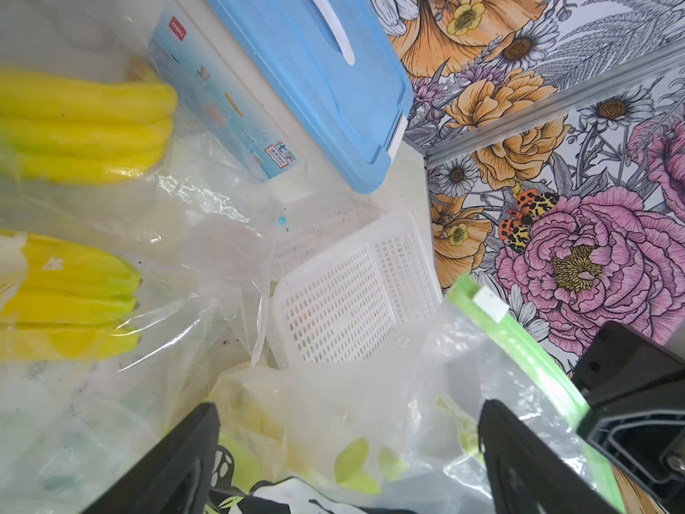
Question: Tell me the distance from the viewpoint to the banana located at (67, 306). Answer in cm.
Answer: 22.2 centimetres from the camera.

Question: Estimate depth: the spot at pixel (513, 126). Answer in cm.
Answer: I'd say 78.6 centimetres.

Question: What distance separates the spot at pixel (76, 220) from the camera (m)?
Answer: Roughly 0.297 metres from the viewpoint.

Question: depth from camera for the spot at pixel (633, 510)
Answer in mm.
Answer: Its depth is about 574 millimetres.

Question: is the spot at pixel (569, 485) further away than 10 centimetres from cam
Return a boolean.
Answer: False

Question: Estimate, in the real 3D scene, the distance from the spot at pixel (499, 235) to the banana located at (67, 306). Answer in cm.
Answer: It comes to 84.5 centimetres.

